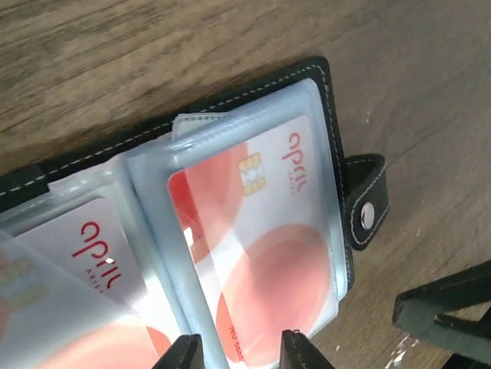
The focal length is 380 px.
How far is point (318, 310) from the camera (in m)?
0.150
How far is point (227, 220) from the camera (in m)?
0.112
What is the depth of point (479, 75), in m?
0.200
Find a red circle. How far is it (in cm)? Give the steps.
Position in the image: (276, 291)
Edge pixels: (244, 360), (305, 225)
Size in pixels = sqrt((305 - 244)^2 + (360 - 225)^2) = 148 px
Real size ≈ 5.3 cm
Distance from the camera = focal length * real size / size in pixels = 380 * 5.3 / 148 = 13.6 cm
